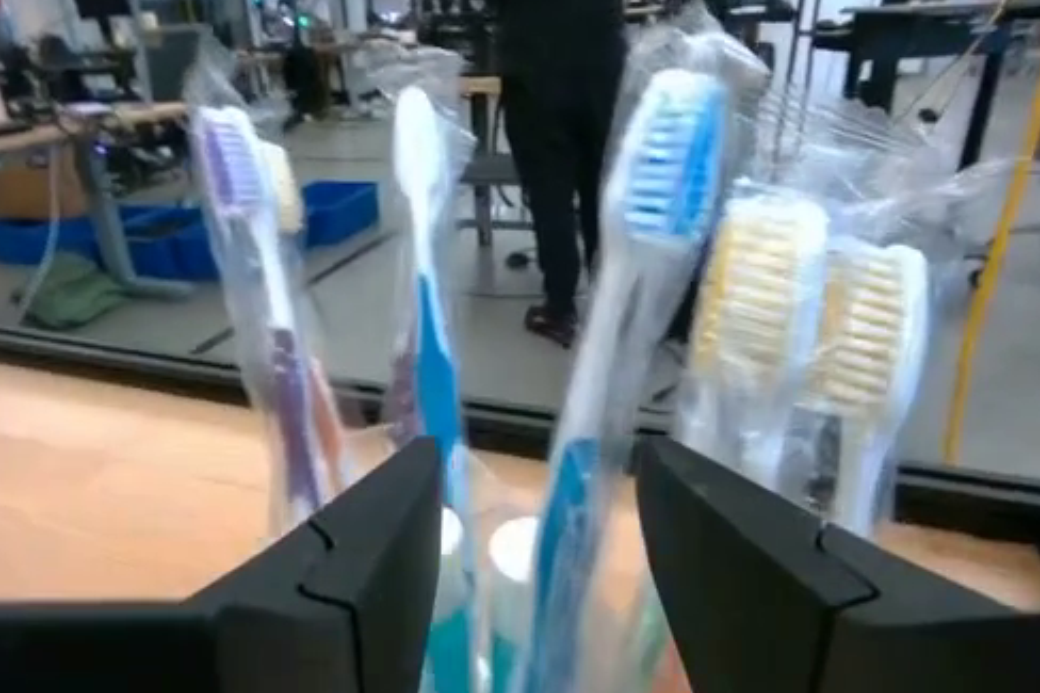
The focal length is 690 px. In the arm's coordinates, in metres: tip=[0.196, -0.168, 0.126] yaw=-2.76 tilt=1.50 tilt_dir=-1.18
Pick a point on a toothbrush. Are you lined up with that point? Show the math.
Toothbrush: at (874, 327)
Going straight down, the gripper lands: below the picture
Error right in the picture ≈ 0.059 m
Error up in the picture ≈ 0.016 m
Picture right, in the arm's axes = (cos(yaw), sin(yaw)) = (cos(-2.76), sin(-2.76)) = (-0.928, -0.372)
Picture up, in the arm's axes = (-sin(yaw), cos(yaw)) = (0.372, -0.928)
Move = error right · picture right + error up · picture up = 0.059 · (-0.928, -0.372) + 0.016 · (0.372, -0.928) = (-0.049, -0.037) m
Target = tip + move = (0.196, -0.168) + (-0.049, -0.037) = (0.147, -0.205) m
Distance to move = √((-0.049)² + (-0.037)²) = 0.061 m
Lined up (within 0.02 m)? 0.061 ≥ 0.02, so no
